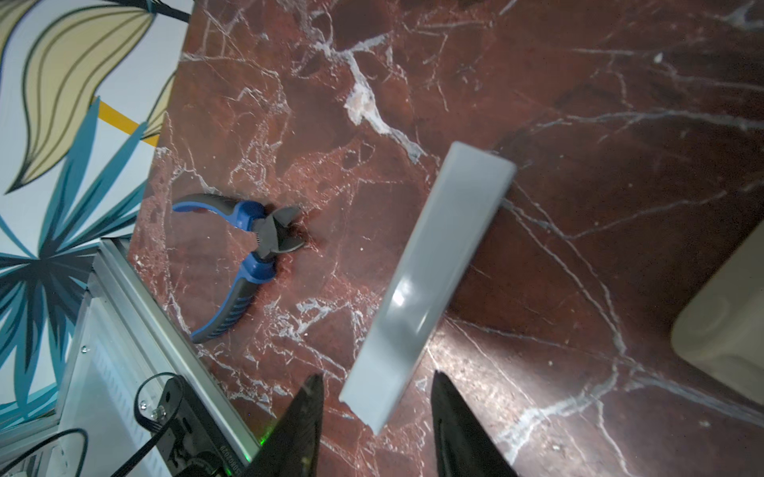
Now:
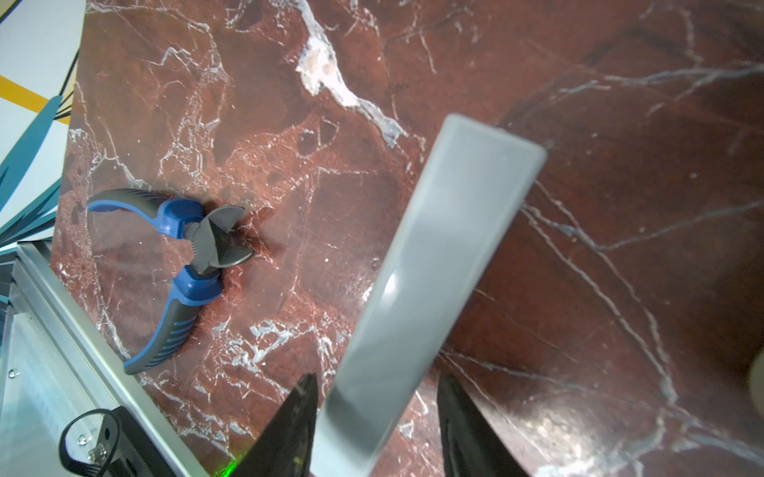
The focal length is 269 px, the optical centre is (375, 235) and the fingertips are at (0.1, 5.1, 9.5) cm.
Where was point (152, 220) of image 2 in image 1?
[228, 216]
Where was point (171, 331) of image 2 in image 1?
[234, 305]
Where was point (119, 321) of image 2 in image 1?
[183, 303]
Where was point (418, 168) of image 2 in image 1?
[433, 179]
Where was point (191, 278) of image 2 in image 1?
[255, 261]
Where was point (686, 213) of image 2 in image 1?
[626, 211]
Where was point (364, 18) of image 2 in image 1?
[397, 72]
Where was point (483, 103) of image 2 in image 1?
[482, 133]
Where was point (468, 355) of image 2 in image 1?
[470, 322]
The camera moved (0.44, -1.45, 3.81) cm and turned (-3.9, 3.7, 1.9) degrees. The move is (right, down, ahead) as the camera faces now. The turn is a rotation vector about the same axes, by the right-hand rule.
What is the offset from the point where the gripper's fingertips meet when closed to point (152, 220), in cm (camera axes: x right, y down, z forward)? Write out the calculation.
Same point in image 1: (228, 216)
Lens distortion: small
Without the rotation = (228, 216) rotated by (3.9, -3.7, -1.9) degrees = (203, 202)
Disparity in x = 203 - 152 = 51 px
Pixels from centre = 203 - 375 = -172 px
Depth = (focal length * move right - pixels from centre * move ahead) / disparity = (269 * 0.44 - (-172) * 3.81) / 51 = (118.36 - (-655.32)) / 51 = 773.68 / 51 = 15.2 cm
Right of the camera = (x - centre x) * depth / focal length = (152 - 375) * 15.2 / 269 = -12.6 cm
Down from the camera = (y - centre y) * depth / focal length = (220 - 235) * 15.2 / 269 = -0.8 cm
From the fingertips = (right, down, depth) - fingertips = (-12.6, -0.8, 15.2) - (0.1, 5.1, 9.5) = (-12.7, -5.9, 5.7) cm
If I closed now, would that point be between the fingertips? no
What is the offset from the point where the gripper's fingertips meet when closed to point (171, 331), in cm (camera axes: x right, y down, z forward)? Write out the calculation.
Same point in image 1: (234, 305)
Lens distortion: small
Without the rotation = (234, 305) rotated by (3.9, -3.7, -1.9) degrees = (216, 293)
Disparity in x = 216 - 171 = 45 px
Pixels from centre = 216 - 375 = -159 px
Depth = (focal length * move right - pixels from centre * move ahead) / disparity = (269 * 0.44 - (-159) * 3.81) / 45 = (118.36 - (-605.79)) / 45 = 724.15 / 45 = 16.1 cm
Right of the camera ~ -12.3 cm
Down from the camera ~ 5.4 cm
From the fingertips = (right, down, depth) - fingertips = (-12.3, 5.4, 16.1) - (0.1, 5.1, 9.5) = (-12.4, 0.3, 6.6) cm
If I closed now, would that point be between the fingertips? no
